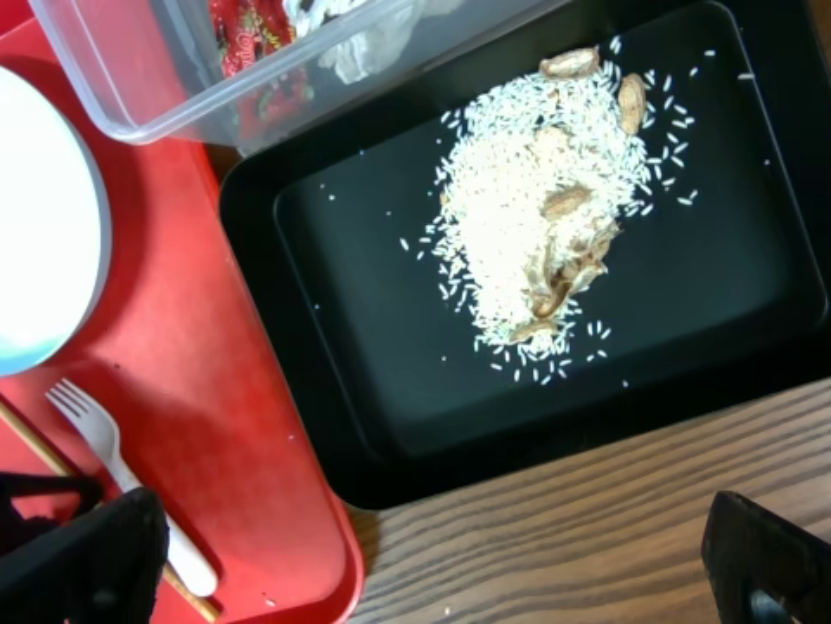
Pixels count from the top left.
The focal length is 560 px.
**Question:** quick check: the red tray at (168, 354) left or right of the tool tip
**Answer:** Left, judging by the image.

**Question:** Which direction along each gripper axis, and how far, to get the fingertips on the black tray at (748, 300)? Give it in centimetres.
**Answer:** Move the gripper 15.2 centimetres right, 3.7 centimetres down and 17.9 centimetres forward.

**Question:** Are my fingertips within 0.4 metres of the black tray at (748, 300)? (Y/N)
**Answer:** Y

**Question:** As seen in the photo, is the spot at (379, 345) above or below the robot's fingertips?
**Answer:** The spot at (379, 345) appears above the robot's fingertips in the photo.

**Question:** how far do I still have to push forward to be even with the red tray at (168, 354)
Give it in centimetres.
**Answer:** About 22.0 centimetres.

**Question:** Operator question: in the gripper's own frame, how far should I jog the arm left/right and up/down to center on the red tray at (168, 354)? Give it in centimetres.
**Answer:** The in-plane displacement from the gripper axis to the red tray at (168, 354) amounts to 16.0 centimetres left and 9.1 centimetres down.

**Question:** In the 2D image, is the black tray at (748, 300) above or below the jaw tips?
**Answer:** The black tray at (748, 300) appears above the jaw tips in the 2D image.

